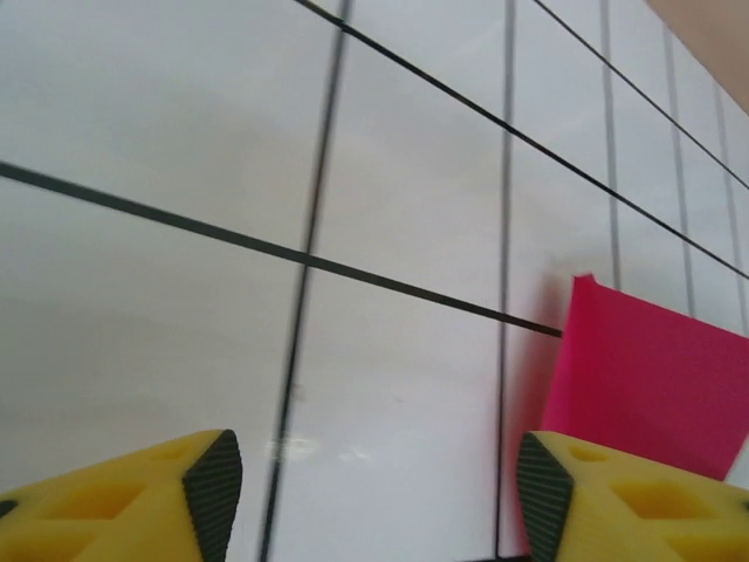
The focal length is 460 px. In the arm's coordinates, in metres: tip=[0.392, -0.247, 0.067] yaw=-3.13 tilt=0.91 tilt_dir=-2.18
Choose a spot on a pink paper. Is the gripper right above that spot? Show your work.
Pink paper: pixel (651, 383)
Spot straight below the gripper: (264, 433)
Gap right in the image ≈ 0.167 m
Gap up in the image ≈ 0.016 m
Image right, in the arm's axes = (cos(yaw), sin(yaw)) = (cos(-3.13), sin(-3.13)) = (-1.000, -0.012)
Image up, in the arm's axes = (-sin(yaw), cos(yaw)) = (0.012, -1.000)
Move = gap right * image right + gap up * image up = 0.167 * (-1.000, -0.012) + 0.016 * (0.012, -1.000) = (-0.167, -0.018) m
Goal = tip + move = (0.392, -0.247) + (-0.167, -0.018) = (0.225, -0.265) m
Distance to move = sqrt((-0.167)^2 + (-0.018)^2) = 0.168 m
Lined up (within 0.02 m)? 0.168 >= 0.02, so no
